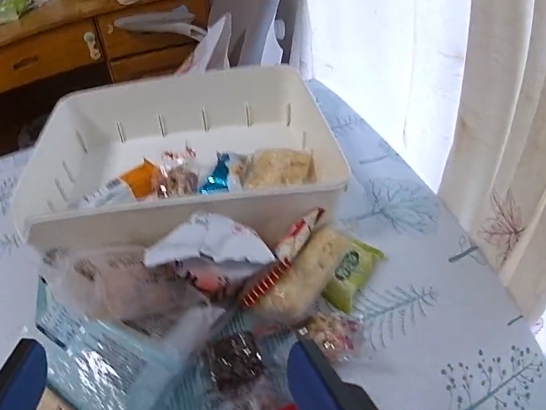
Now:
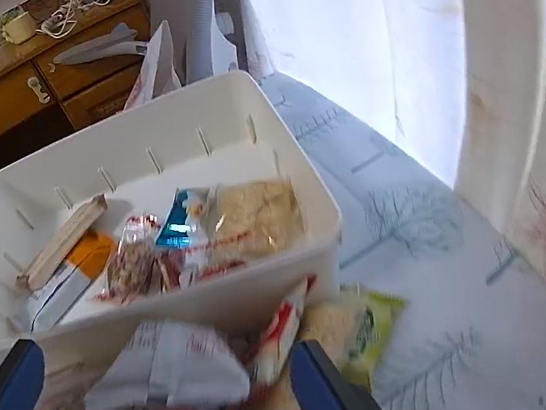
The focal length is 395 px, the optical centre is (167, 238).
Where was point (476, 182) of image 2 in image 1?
[454, 187]
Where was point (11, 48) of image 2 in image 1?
[72, 2]
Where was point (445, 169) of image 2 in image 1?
[433, 177]
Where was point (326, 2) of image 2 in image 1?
[369, 32]
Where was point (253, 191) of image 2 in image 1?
[284, 154]
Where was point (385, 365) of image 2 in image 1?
[362, 295]
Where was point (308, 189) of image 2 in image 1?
[327, 159]
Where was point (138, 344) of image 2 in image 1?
[194, 222]
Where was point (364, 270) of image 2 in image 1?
[356, 229]
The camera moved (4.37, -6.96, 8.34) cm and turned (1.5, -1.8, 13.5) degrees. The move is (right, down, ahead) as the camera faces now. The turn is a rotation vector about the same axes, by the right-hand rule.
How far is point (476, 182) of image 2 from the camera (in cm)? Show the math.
Match in image 1: (454, 187)
Lens distortion: too large to triangulate
Depth by eye ~ 24.7 cm
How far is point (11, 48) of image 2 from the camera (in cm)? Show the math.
Match in image 1: (72, 2)
Lens distortion: too large to triangulate
Depth by eye ~ 114.3 cm
